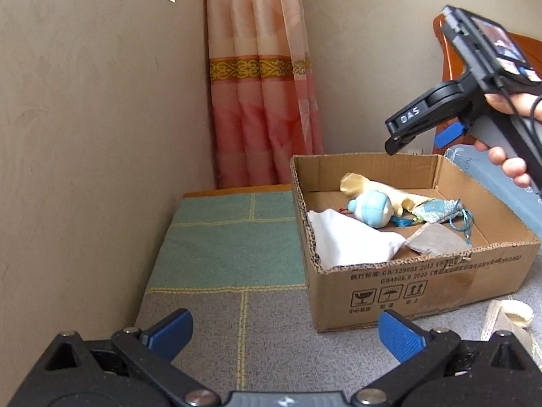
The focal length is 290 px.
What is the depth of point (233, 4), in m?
0.58
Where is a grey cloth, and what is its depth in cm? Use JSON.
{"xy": [436, 242], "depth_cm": 29.9}
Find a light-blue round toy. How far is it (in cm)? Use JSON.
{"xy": [371, 209], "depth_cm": 33.1}
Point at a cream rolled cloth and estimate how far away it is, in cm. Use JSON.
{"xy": [512, 315], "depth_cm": 21.7}
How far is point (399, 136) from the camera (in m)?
0.23
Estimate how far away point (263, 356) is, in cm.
23.9
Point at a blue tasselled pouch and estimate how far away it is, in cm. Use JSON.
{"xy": [438, 211], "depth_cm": 34.9}
